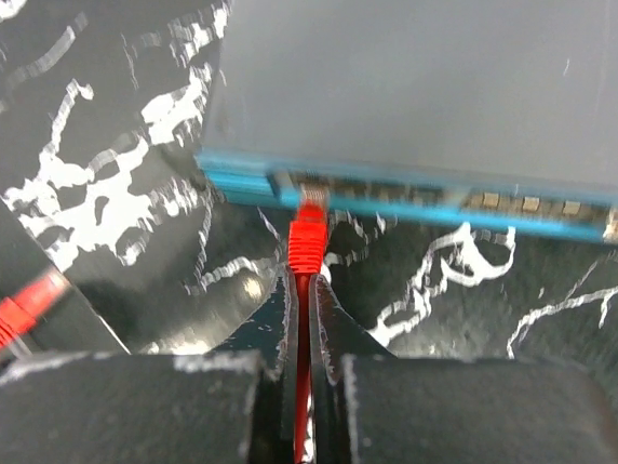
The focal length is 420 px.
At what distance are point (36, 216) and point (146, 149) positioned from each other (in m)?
0.06

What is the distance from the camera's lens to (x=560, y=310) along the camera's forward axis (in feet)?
0.55

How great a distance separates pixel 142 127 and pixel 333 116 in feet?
0.34

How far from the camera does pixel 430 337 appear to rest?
0.558 ft

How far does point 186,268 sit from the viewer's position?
0.608 ft

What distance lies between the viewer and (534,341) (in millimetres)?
166

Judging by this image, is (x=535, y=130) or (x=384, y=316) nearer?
(x=535, y=130)

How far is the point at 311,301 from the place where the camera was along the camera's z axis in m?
0.12

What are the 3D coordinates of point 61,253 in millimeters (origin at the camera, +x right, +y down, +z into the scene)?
(-113, 10, 192)

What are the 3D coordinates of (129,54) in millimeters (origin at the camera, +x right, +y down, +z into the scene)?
(-91, -90, 212)

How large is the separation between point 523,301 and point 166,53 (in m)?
0.20

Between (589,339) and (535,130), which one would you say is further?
(589,339)

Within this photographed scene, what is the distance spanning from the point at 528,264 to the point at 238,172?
0.12 m

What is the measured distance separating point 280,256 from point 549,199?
10.4cm

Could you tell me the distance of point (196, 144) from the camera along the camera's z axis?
0.20 metres

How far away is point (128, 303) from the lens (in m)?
0.18

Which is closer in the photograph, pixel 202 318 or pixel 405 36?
pixel 405 36

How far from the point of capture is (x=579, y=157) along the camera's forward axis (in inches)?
5.38

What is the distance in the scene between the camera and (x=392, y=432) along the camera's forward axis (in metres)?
0.04

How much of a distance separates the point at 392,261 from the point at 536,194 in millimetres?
62

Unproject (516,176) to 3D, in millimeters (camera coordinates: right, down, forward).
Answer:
(68, -18, 137)
